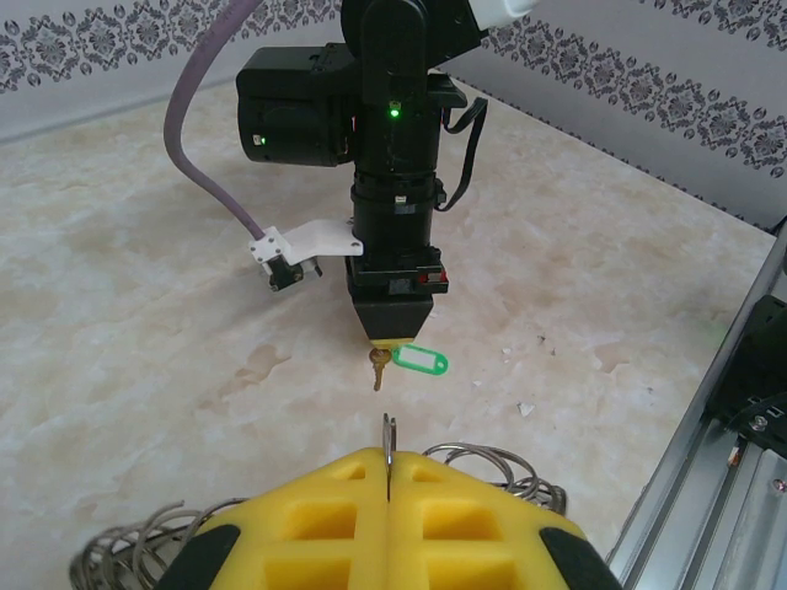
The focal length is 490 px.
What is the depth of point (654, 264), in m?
0.54
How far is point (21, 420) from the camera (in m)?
0.33
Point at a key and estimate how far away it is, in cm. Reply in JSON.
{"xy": [381, 357], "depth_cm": 38.5}
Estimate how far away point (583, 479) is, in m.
0.35
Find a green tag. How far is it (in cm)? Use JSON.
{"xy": [411, 357], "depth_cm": 40.7}
